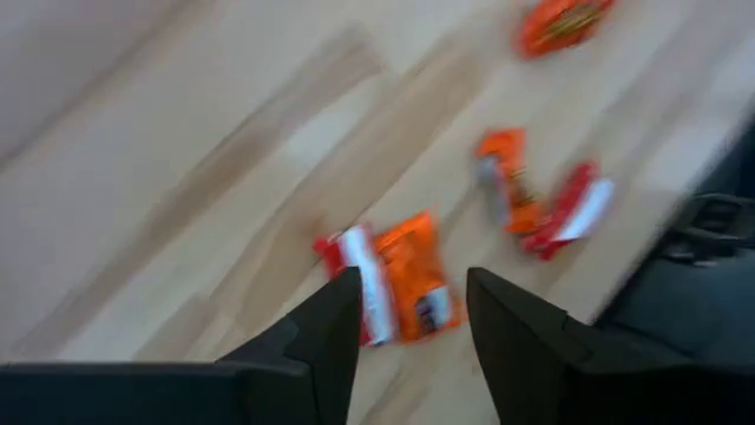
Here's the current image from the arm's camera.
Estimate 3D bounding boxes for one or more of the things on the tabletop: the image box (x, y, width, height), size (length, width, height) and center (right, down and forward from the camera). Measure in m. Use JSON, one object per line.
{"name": "orange candy wrapper", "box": [475, 128, 68, 106], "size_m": [0.073, 0.032, 0.018], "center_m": [0.089, -0.019, 0.260]}

